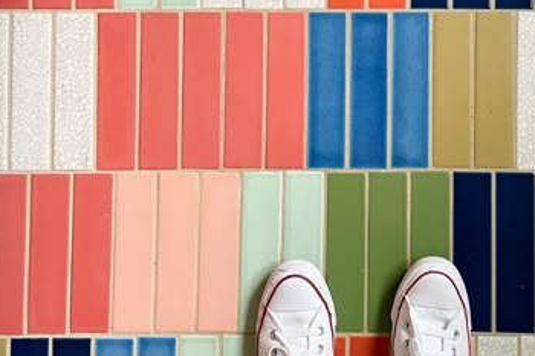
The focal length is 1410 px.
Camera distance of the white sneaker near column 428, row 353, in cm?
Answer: Approximately 170.8 cm.
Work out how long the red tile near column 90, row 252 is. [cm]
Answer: Around 19.6 cm long.
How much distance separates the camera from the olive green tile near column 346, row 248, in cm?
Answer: 174.4 cm, roughly.
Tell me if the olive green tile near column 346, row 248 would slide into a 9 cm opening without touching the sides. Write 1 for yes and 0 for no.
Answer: 1
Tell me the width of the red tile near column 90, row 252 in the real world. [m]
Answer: My estimate is 0.047 m.
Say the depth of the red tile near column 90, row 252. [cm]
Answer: I'd say 174.9 cm.
